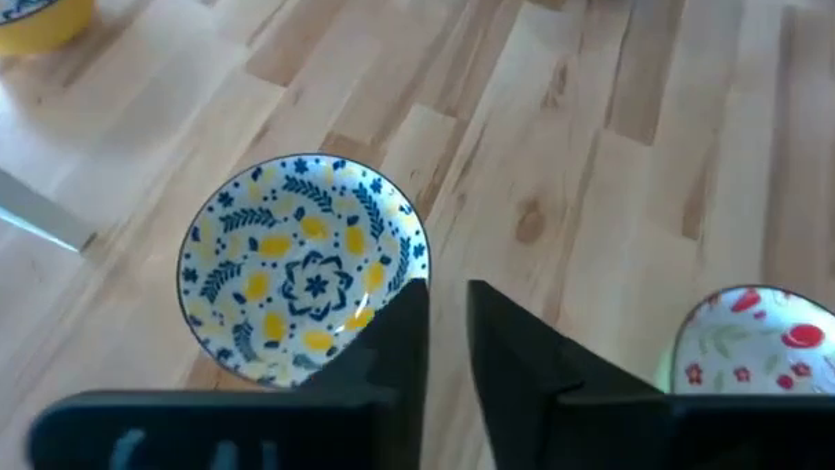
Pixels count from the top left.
Relative to the hand, does the red-flowered mini bowl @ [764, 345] fall on the left or right? Right
If we only count the gripper's forward direction, how far is the red-flowered mini bowl from the fingertips? A rough figure will do. 120 millimeters
Vertically, in the gripper's view, how far is the red-flowered mini bowl from the jaws' center line? A rough figure will do. 96 millimeters down
